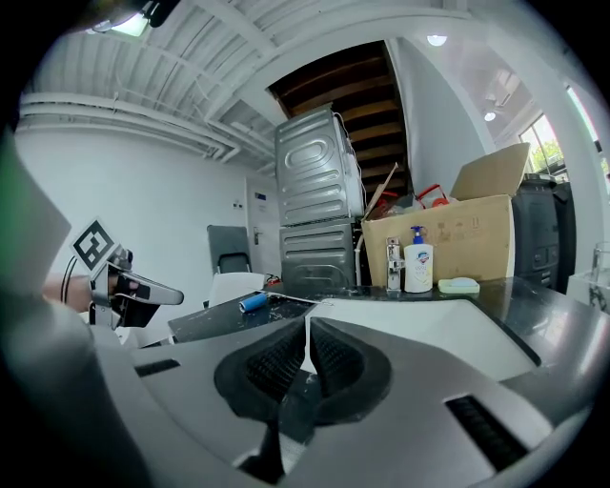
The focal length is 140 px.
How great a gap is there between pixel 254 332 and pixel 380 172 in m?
2.384

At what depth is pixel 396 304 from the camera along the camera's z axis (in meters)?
0.350

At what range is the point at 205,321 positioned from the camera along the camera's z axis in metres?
0.299

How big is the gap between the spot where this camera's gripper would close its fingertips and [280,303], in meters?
0.347

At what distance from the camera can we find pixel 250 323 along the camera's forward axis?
303 millimetres

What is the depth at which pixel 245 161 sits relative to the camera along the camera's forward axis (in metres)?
2.453

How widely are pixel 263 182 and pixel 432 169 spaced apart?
9.560 feet

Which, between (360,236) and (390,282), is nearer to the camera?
(390,282)

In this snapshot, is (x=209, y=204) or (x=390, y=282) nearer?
(x=390, y=282)

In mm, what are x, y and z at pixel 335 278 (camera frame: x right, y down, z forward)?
(174, 204, 838)

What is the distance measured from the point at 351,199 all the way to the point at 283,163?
0.563m

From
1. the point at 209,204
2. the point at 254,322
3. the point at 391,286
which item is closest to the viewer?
the point at 254,322

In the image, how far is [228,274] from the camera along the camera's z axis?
909 millimetres

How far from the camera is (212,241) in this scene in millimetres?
1735

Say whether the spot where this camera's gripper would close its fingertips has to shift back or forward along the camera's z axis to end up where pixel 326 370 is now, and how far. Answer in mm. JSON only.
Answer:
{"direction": "back", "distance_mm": 27}

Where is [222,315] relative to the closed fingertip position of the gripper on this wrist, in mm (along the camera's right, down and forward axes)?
(-227, 143, 238)

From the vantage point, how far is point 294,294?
0.504 m

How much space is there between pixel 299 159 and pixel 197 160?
1986mm

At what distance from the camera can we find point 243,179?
8.085 feet

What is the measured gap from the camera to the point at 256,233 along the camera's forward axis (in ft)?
8.825

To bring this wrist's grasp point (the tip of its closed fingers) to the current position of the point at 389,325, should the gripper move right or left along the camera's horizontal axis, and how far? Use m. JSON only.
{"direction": "right", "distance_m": 0.186}

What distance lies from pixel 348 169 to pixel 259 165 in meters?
2.530

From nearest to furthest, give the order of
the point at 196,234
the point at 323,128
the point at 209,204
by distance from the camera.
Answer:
the point at 323,128, the point at 196,234, the point at 209,204

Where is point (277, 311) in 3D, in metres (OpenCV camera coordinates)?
(-0.079, 0.182, 0.370)

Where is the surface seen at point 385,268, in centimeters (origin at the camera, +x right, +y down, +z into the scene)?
(28.1, 8.5, 47.5)

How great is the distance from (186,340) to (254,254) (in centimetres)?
252.6

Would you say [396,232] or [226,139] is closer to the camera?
[396,232]
